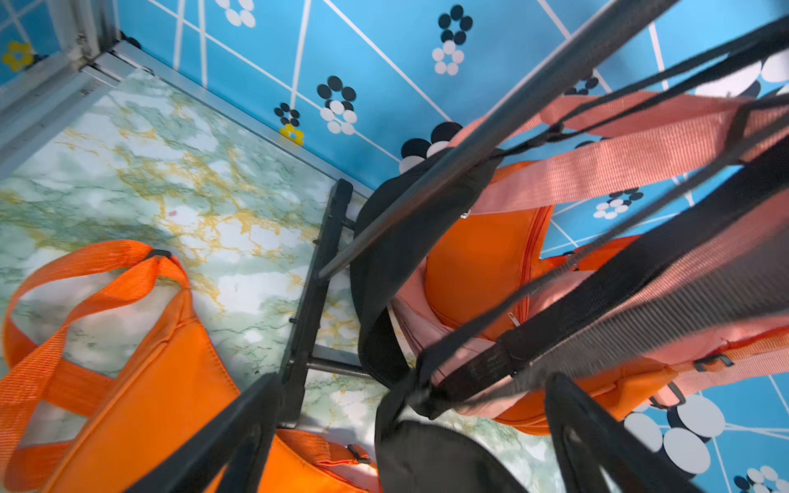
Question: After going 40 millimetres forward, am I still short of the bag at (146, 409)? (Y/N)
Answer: Y

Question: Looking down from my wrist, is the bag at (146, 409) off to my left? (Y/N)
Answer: Y

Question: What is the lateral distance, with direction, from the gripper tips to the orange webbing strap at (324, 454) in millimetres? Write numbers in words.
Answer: left eighty-seven millimetres

